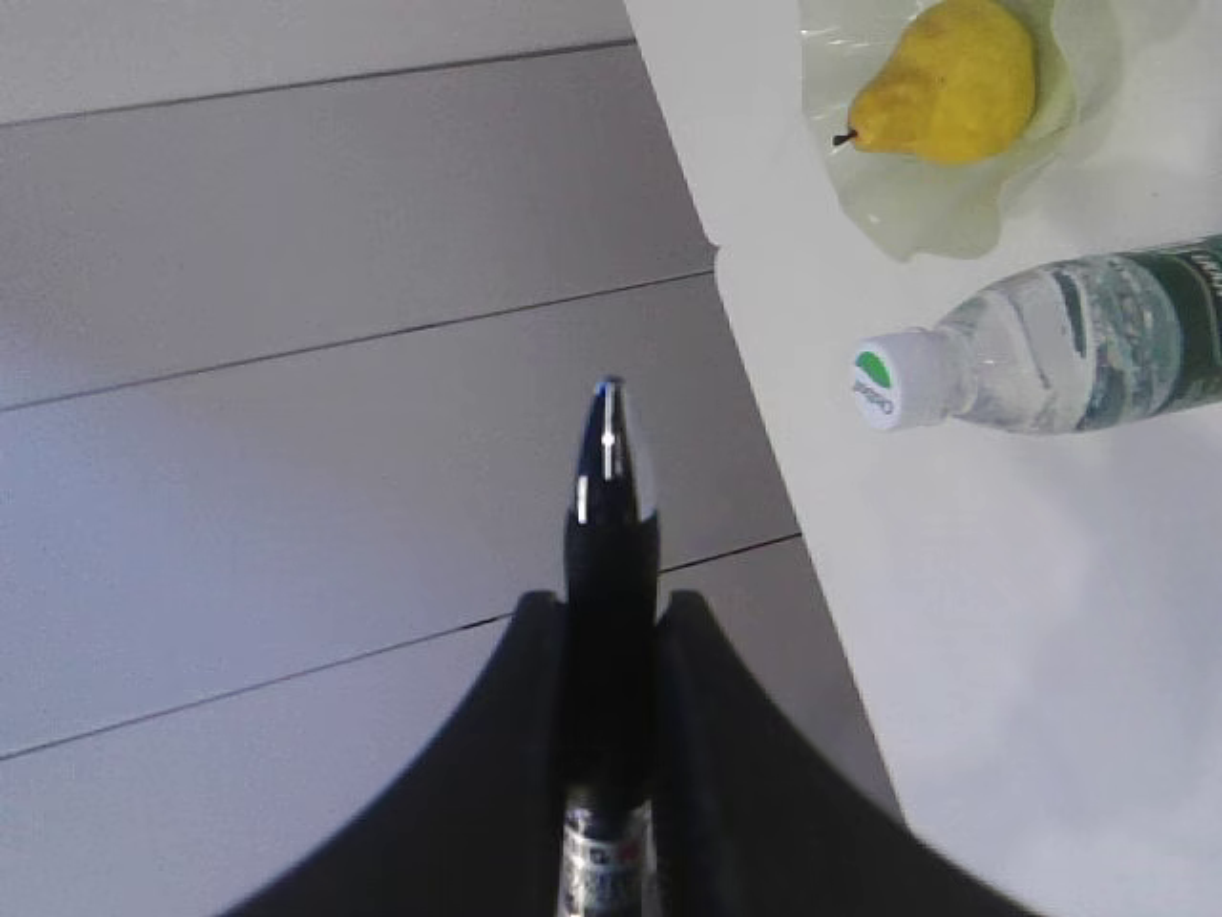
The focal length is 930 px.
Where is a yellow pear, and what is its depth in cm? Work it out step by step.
Position in the image: (946, 81)
Edge pixels: (867, 83), (1037, 83)
Apparent size = 1037 - 867 = 170 px
True size ~ 7.6 cm
Depth = focal length * true size / apparent size = 930 * 7.6 / 170 = 41.6 cm
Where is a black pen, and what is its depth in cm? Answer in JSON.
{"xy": [611, 480], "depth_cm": 10.7}
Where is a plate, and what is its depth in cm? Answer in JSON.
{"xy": [921, 201], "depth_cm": 49.7}
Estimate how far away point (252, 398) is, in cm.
127.2
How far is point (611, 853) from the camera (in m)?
0.119
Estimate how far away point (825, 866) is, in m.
0.064
